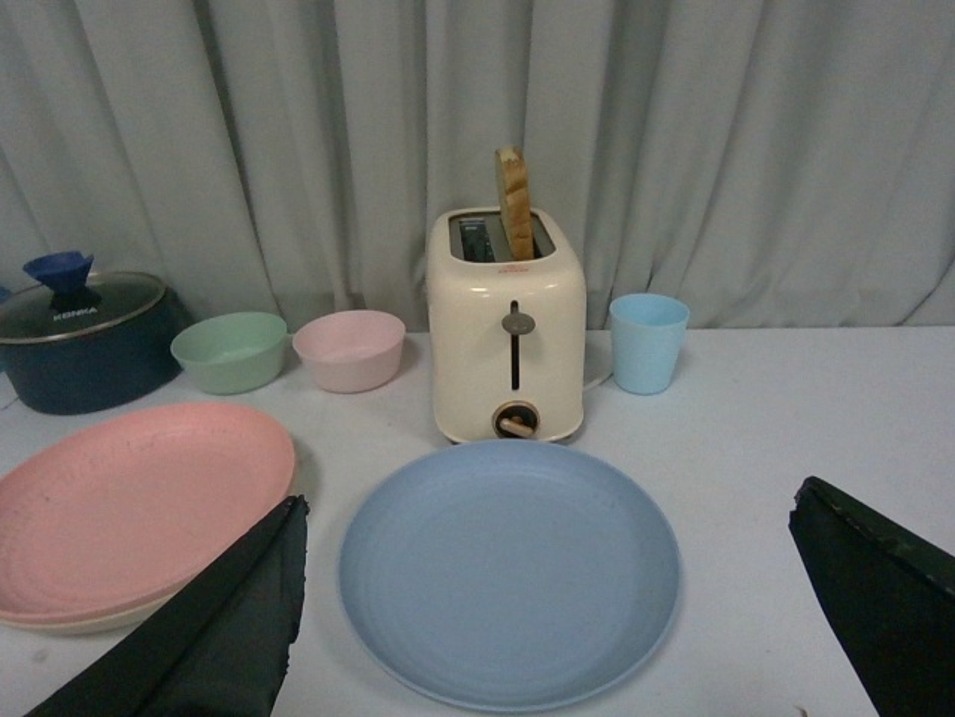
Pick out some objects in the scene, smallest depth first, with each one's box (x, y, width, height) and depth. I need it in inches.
blue plate: [339, 441, 341, 272], 15.9 in
pink plate: [0, 402, 295, 231], 17.9 in
cream toaster: [425, 208, 161, 234], 18.3 in
bread slice: [495, 146, 39, 115], 19.6 in
light blue cup: [610, 293, 79, 101], 21.9 in
dark blue pot: [0, 272, 190, 143], 22.9 in
glass pot lid: [0, 272, 166, 73], 23.4 in
pink bowl: [292, 309, 114, 84], 27.0 in
green bowl: [170, 312, 119, 82], 27.1 in

